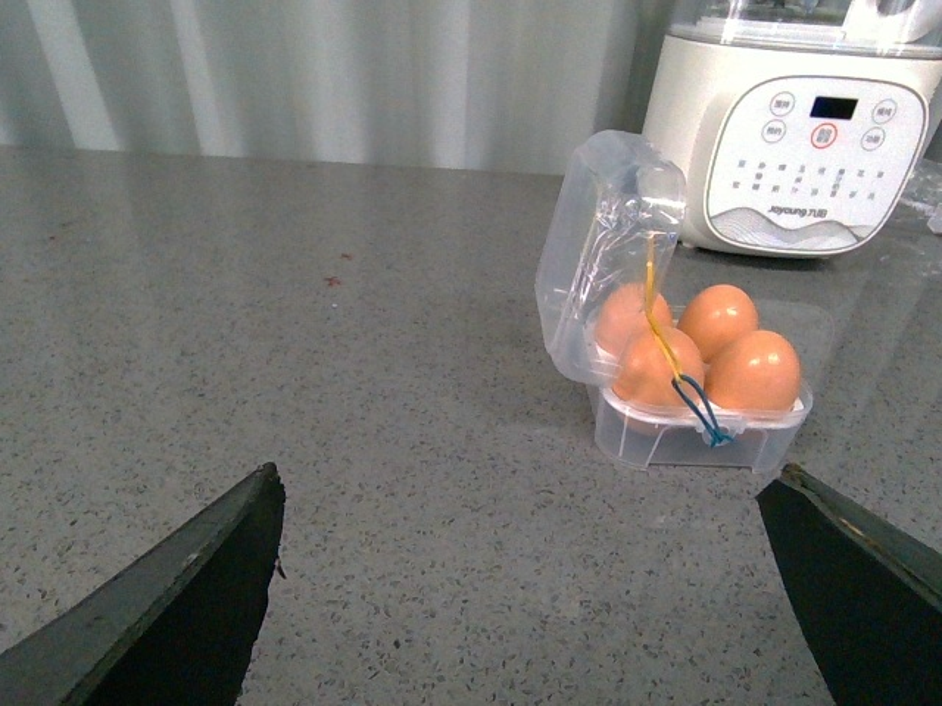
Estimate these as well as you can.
Ignoring sideways offset, the egg seen at column 754, row 374 is ahead of the fingertips along the gripper's axis by 14.5 cm.
With respect to the gripper tips, the lateral displacement of the egg seen at column 754, row 374 is 11.8 cm to the right.
